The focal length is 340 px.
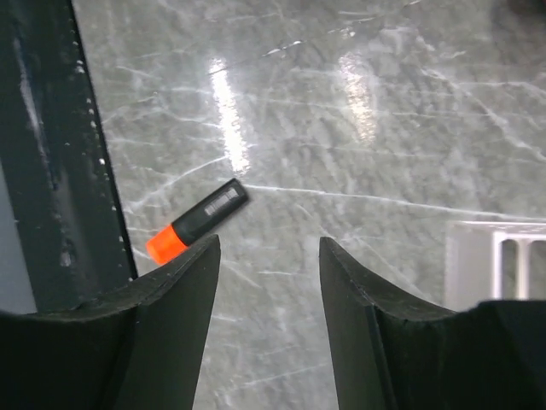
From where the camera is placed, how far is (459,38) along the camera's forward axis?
0.896 ft

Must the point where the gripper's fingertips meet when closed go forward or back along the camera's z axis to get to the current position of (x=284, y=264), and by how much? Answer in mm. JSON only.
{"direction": "forward", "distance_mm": 152}

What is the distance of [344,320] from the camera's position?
90mm

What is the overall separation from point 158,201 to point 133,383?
10.73 inches

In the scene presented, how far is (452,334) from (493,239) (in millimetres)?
180

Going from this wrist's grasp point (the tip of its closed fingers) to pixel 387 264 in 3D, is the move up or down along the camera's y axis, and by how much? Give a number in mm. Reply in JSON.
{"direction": "down", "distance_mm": 34}

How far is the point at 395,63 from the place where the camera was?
282 millimetres

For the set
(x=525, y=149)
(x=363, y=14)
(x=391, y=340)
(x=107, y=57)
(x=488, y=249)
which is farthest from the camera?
(x=107, y=57)

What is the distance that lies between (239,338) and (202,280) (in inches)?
8.50

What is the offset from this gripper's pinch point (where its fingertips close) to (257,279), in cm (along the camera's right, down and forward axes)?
(-1.5, 5.1, 15.7)

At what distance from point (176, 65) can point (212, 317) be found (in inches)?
9.50

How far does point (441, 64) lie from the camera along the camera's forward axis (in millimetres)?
276

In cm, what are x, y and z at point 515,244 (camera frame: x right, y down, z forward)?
(18.8, 3.3, 26.5)

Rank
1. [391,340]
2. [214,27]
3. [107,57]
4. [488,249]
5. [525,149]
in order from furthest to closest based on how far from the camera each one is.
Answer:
1. [107,57]
2. [214,27]
3. [525,149]
4. [488,249]
5. [391,340]

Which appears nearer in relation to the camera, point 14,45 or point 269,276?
point 269,276

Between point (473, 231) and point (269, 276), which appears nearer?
point (473, 231)

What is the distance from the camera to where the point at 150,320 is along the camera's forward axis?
7.3 centimetres

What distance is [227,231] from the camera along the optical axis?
31.1 centimetres

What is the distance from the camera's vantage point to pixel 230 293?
0.311 m

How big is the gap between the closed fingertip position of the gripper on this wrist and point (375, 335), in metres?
0.090

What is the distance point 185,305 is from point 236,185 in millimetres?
205

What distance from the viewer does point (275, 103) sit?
301 millimetres

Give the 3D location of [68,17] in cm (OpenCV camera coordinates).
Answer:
(-21.5, -18.9, 33.8)

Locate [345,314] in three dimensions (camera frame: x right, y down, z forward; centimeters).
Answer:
(1.7, 3.0, 8.9)

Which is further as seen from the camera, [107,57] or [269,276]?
[107,57]

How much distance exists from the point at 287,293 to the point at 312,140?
0.138 metres

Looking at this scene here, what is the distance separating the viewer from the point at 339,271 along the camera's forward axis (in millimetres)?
101
